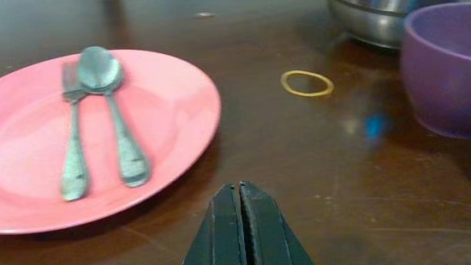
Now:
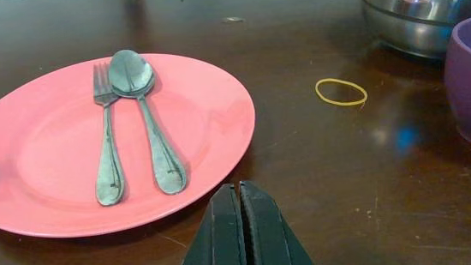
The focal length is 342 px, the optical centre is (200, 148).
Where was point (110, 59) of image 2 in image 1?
[79, 56]
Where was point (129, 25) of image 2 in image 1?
[101, 22]
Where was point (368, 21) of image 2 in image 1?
[334, 14]
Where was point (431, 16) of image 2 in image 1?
[391, 8]
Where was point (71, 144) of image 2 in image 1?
[37, 141]
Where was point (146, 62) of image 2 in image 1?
[114, 58]
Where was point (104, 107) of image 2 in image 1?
[72, 104]
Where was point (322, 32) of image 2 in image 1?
[291, 25]
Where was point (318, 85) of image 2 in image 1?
[284, 77]
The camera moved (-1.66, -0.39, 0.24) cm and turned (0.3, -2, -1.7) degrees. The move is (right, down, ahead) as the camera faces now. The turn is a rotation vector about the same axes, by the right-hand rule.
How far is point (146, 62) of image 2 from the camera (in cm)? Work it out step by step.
Same point in image 1: (114, 58)
Lens distortion: small
With the camera's turn undone = (114, 58) rotated by (-0.3, 2, 1.7) degrees = (129, 58)
Shift in x = 129 - 146 = -17 px
Pixels from centre = 129 - 200 = -71 px
Depth = (focal length * move right - pixels from centre * move ahead) / shift = (342 * (-1.66) - (-71) * 0.24) / (-17) = (-567.72 - (-17.04)) / (-17) = -550.68 / (-17) = 32.4 cm
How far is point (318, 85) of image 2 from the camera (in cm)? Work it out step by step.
Same point in image 1: (284, 77)
Lens distortion: small
With the camera's turn undone = (284, 77) rotated by (-0.3, 2, 1.7) degrees = (299, 81)
Shift in x = 299 - 318 = -19 px
Pixels from centre = 299 - 200 = 99 px
Depth = (focal length * move right - pixels from centre * move ahead) / shift = (342 * (-1.66) - 99 * 0.24) / (-19) = (-567.72 - 23.76) / (-19) = -591.48 / (-19) = 31.1 cm
